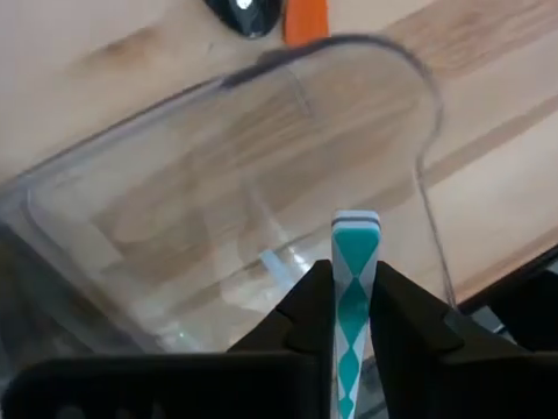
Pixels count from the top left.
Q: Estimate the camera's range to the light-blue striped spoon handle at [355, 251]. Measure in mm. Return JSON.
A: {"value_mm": 83}
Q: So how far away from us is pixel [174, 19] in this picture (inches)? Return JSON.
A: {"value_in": 6.6}
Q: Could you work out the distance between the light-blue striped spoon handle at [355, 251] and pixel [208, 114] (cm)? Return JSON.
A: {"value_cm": 13.0}
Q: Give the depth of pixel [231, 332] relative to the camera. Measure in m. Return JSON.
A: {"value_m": 0.254}
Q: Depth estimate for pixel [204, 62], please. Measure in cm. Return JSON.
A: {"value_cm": 17.7}
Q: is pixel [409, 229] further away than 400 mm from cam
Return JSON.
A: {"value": false}
